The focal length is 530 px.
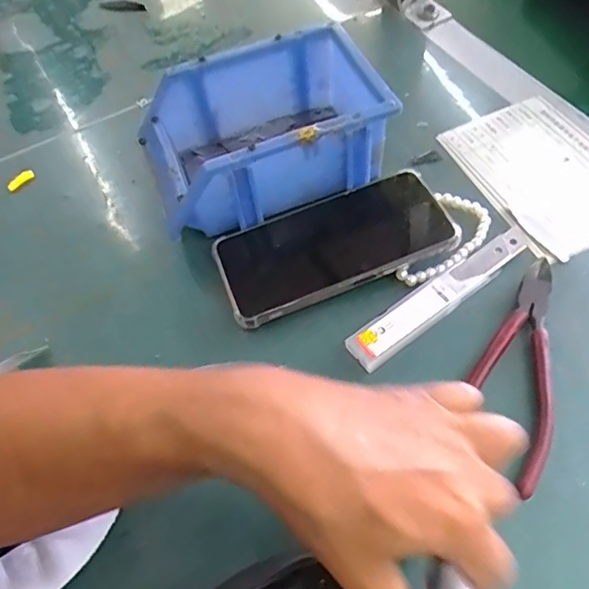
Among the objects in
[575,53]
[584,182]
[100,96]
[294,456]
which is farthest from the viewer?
[575,53]

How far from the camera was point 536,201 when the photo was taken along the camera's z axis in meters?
0.40

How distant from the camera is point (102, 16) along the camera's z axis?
642mm

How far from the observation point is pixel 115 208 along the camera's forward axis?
1.451 feet

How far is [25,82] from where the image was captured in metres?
0.57

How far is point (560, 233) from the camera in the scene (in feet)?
1.25

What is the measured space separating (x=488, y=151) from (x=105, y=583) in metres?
0.41

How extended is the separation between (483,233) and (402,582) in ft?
0.85

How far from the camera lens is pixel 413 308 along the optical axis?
34.7cm

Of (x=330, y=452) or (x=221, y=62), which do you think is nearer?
(x=330, y=452)

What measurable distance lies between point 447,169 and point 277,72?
0.533 ft

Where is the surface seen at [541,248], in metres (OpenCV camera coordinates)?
(0.176, -0.033, 0.375)

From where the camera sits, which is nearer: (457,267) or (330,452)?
(330,452)

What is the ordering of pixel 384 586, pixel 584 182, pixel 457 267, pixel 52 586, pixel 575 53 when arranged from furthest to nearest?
pixel 575 53
pixel 584 182
pixel 457 267
pixel 52 586
pixel 384 586

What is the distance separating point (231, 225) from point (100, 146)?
0.600 ft

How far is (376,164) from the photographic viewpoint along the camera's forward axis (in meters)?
0.41

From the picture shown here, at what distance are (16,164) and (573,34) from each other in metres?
0.64

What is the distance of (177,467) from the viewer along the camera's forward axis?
190 millimetres

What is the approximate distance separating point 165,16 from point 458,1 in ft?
1.31

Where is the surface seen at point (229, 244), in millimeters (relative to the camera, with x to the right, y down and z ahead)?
(-50, -38, 400)

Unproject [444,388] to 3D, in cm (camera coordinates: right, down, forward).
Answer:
(6.8, 4.3, 23.9)

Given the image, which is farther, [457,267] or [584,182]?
[584,182]

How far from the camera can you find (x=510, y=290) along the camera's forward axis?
1.167 ft
